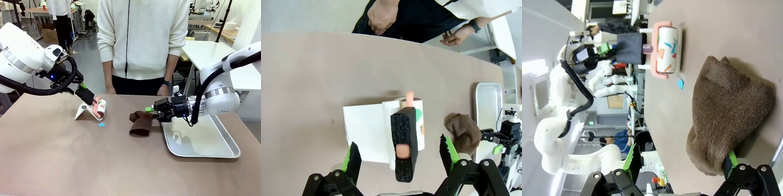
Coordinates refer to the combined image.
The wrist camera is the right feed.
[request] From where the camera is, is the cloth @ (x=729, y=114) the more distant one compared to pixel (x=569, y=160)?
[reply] no
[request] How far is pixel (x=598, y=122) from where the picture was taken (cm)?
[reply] 539.7
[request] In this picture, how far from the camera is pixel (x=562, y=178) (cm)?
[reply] 277.5
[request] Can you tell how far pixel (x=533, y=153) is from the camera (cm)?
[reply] 187.1
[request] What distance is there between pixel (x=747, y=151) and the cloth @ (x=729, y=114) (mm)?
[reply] 62
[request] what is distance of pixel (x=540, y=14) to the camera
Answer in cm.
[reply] 186.5
